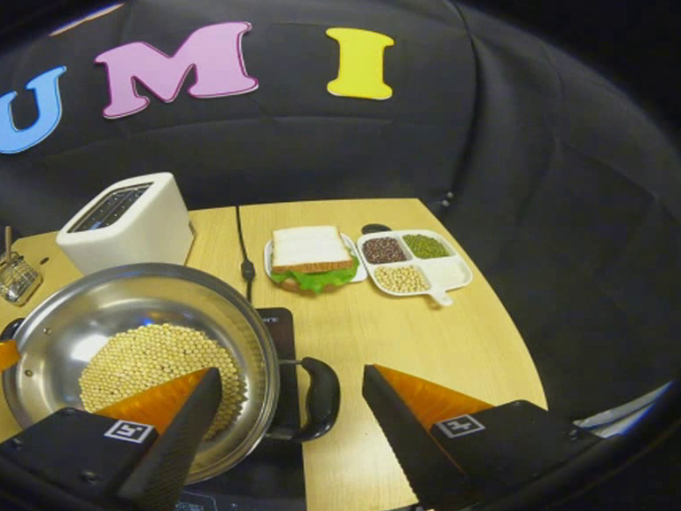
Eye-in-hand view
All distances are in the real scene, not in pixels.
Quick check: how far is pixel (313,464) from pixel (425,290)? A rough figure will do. About 11 inches.
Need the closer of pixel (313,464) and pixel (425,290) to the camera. Pixel (313,464).
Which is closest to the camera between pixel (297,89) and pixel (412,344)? Pixel (412,344).
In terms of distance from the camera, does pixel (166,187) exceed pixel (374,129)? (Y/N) N.
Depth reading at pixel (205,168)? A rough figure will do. About 21 inches.
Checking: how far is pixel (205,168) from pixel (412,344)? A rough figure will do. About 22 inches.
